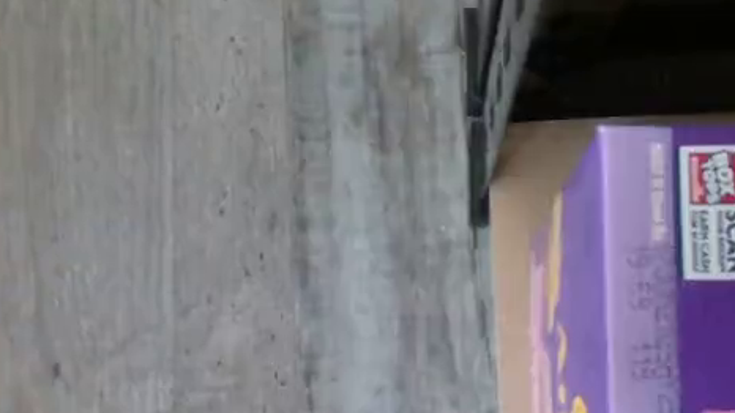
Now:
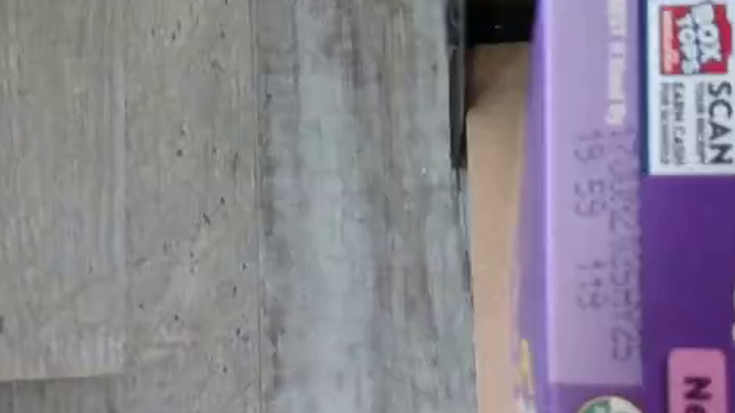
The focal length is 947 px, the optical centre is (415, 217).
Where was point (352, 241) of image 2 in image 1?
[379, 293]
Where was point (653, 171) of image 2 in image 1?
[687, 276]
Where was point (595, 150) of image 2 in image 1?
[642, 260]
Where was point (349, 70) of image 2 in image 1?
[376, 137]
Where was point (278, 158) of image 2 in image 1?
[311, 217]
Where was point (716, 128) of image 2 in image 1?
[733, 245]
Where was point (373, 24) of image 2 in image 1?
[397, 96]
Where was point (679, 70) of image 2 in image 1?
[704, 201]
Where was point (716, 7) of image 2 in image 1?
[731, 154]
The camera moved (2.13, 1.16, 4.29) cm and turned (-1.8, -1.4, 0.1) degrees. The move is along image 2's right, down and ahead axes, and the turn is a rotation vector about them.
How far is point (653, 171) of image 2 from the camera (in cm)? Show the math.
In image 1: (687, 276)
Lens distortion: small
Corrected for the turn = (687, 276) rotated by (1.8, 1.4, -0.1) degrees = (712, 246)
Disparity in y = 246 - 171 = 75 px
Pixels from centre = 246 - 217 = 29 px
Depth = (focal length * move down - pixels from centre * move ahead) / disparity = (947 * 1.16 - 29 * 4.29) / 75 = (1098.52 - 124.41) / 75 = 974.11 / 75 = 13.0 cm
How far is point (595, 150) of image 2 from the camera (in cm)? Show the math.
In image 1: (642, 260)
Lens distortion: small
Corrected for the turn = (642, 260) rotated by (1.8, 1.4, -0.1) degrees = (666, 230)
Disparity in y = 230 - 150 = 80 px
Pixels from centre = 230 - 217 = 13 px
Depth = (focal length * move down - pixels from centre * move ahead) / disparity = (947 * 1.16 - 13 * 4.29) / 80 = (1098.52 - 55.77) / 80 = 1042.75 / 80 = 13.0 cm
